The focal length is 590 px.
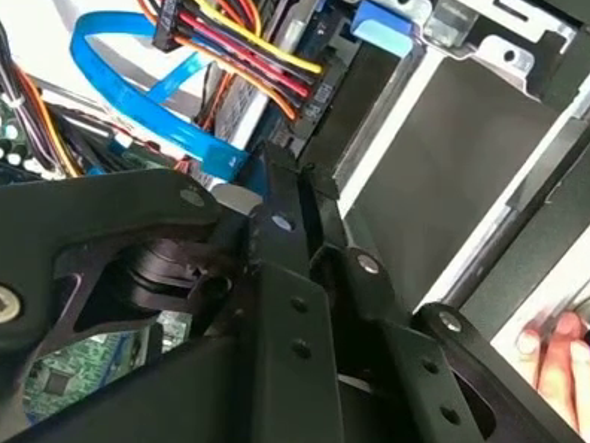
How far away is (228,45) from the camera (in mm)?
167

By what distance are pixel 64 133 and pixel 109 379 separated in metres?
0.195

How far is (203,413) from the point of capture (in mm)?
73

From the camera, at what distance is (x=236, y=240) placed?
11.6 cm

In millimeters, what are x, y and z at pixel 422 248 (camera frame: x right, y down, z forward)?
(52, 11, 248)

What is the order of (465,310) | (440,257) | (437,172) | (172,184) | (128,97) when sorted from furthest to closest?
(437,172)
(440,257)
(465,310)
(128,97)
(172,184)

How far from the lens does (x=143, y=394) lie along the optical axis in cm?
7.2

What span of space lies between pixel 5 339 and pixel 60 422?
11 mm

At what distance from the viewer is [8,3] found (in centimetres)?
29.4

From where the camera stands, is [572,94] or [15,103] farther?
[15,103]

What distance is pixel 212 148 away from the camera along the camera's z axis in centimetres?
16.3

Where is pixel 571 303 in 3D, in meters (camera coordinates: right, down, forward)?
(0.196, 0.058, 0.435)

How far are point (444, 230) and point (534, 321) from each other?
0.805ft

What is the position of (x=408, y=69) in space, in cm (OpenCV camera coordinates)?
(3.4, -4.5, 17.8)

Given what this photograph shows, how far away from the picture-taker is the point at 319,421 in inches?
2.82

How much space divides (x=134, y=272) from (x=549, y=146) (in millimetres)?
129

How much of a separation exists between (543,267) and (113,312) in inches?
5.47

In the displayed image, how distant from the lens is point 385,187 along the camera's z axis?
12.38 inches

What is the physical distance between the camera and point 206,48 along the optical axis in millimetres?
171

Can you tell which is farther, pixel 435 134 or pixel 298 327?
pixel 435 134

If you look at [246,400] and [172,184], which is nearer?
[246,400]

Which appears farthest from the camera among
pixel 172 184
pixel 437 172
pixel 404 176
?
pixel 404 176

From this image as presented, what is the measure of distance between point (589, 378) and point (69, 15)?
40.3 centimetres
